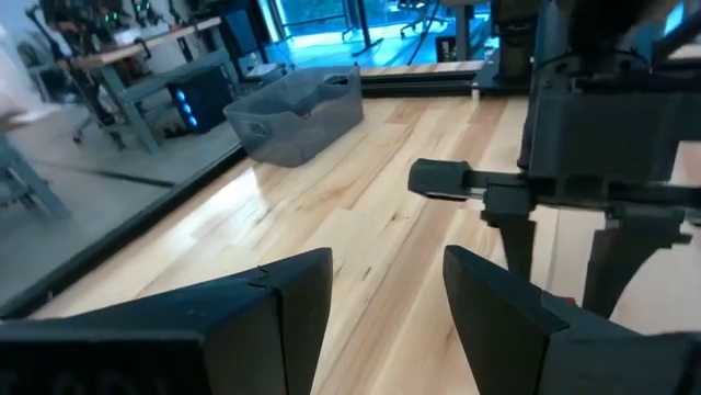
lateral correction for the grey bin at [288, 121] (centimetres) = left: 9.9
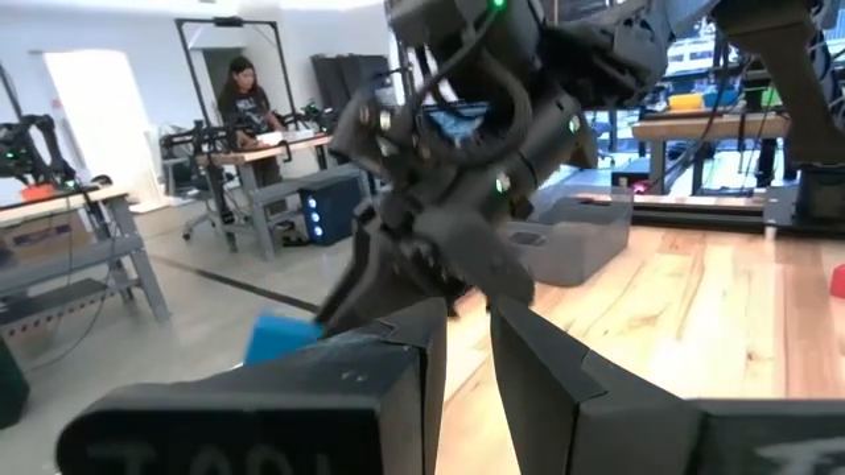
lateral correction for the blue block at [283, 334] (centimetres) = left: 9.0
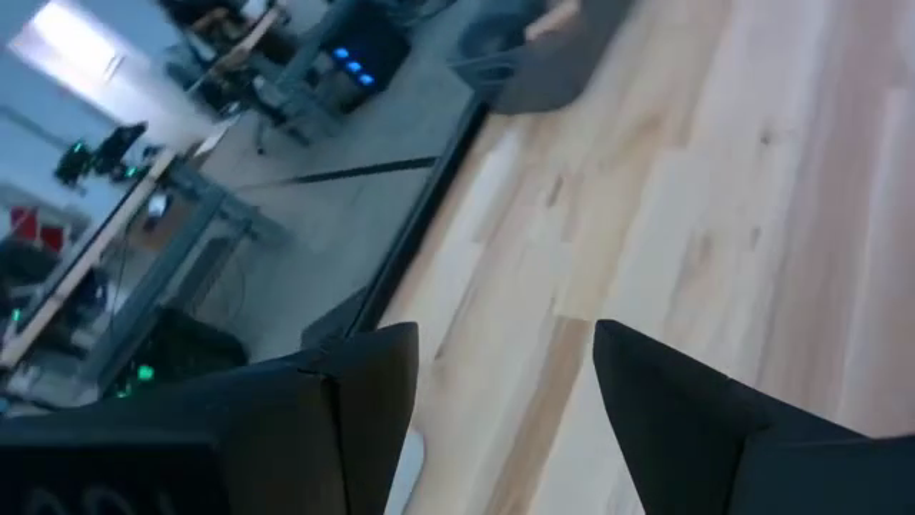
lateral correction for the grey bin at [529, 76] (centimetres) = right: 5.4
